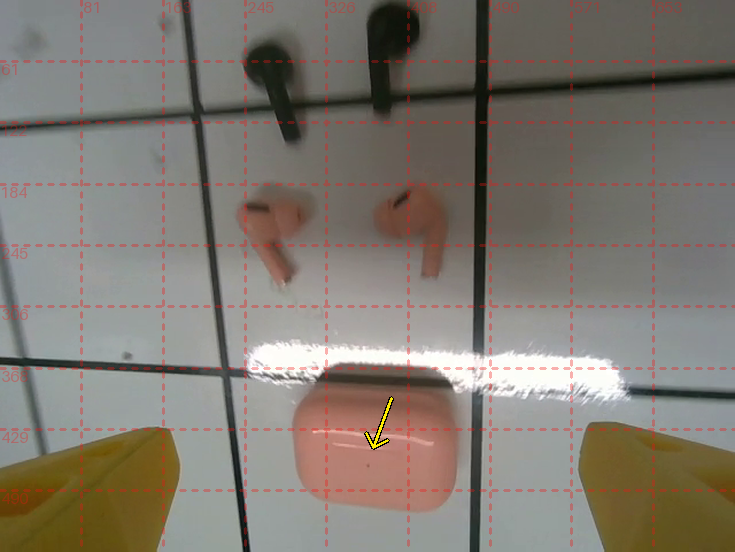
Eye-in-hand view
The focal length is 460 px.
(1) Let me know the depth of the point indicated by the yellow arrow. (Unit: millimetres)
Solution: 157
